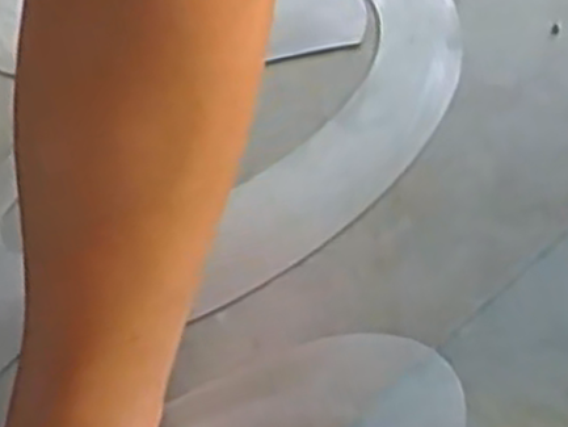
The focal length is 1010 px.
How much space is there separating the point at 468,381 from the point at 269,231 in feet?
0.437

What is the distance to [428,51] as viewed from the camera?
0.563 metres

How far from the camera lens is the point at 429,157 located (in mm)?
543

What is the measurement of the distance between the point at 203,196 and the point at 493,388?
0.220m

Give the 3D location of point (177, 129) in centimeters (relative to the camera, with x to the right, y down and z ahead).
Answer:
(-3.4, -2.7, 32.8)

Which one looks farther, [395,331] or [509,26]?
[509,26]

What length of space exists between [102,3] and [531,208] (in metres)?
0.302

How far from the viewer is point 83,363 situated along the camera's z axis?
1.233 feet

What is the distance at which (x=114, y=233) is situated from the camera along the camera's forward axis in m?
0.353

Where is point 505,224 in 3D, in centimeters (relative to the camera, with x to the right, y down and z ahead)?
(11.7, 0.6, 52.8)

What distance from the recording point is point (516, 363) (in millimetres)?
503

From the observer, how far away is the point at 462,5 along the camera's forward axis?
57.2cm

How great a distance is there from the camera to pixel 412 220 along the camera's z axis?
0.531 metres

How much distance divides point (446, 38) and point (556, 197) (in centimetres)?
10.9

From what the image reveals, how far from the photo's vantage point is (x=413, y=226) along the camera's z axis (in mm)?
530

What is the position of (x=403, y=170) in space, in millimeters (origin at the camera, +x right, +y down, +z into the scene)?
(64, -23, 542)

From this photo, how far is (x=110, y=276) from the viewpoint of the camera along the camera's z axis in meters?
0.360

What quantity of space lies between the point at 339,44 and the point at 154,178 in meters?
0.260

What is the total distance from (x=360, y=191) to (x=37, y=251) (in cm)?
21.3
